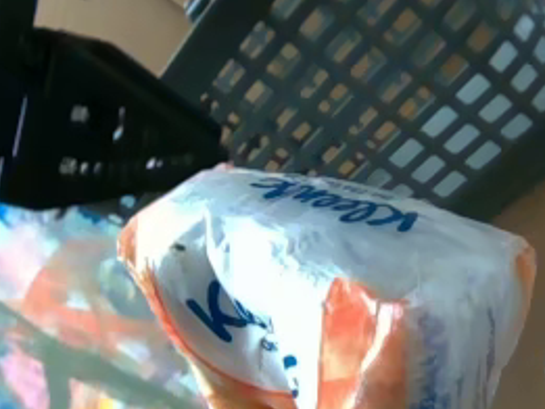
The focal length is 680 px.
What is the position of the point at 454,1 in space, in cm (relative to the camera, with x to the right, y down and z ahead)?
(11.8, -13.2, 43.2)

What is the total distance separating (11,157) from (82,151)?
0.090ft

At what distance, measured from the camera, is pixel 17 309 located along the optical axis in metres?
1.29

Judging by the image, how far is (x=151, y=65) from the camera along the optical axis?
0.92 m

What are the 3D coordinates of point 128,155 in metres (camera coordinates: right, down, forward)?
(-0.060, -0.020, 0.299)

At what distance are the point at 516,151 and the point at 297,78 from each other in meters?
0.17

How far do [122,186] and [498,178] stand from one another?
315 mm

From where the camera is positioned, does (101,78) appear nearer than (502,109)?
Yes

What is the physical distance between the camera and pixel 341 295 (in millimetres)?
66

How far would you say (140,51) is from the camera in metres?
0.92

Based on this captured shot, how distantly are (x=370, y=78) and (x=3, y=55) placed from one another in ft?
0.82

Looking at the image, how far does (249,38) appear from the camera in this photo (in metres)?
0.46

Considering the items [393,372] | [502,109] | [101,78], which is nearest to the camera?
[393,372]

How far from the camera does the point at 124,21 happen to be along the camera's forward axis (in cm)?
90.4

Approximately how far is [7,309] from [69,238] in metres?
0.21

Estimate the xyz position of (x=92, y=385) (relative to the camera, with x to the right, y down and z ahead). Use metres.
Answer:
(-0.339, 0.348, 1.338)

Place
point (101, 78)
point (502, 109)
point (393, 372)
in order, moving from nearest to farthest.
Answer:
point (393, 372) → point (101, 78) → point (502, 109)

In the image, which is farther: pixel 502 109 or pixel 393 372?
pixel 502 109

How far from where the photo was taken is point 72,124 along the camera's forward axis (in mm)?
291

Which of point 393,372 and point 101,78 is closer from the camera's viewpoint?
point 393,372

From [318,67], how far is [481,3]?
11.6 cm

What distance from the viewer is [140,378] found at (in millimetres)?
1313

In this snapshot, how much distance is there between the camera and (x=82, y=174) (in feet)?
0.95
